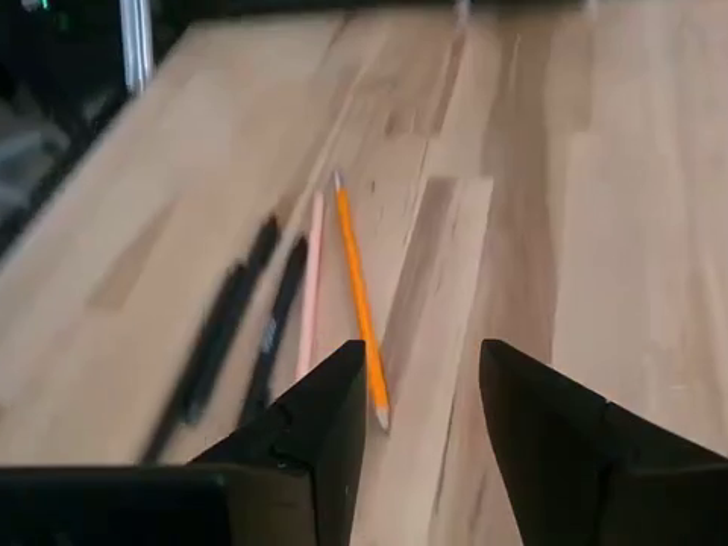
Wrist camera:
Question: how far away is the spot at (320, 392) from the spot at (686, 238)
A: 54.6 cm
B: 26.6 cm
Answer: B: 26.6 cm

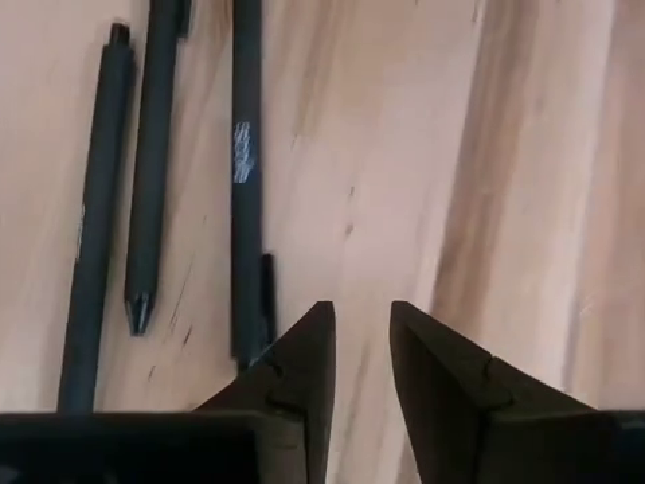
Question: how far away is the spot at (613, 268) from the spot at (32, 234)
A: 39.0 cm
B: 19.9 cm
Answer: B: 19.9 cm

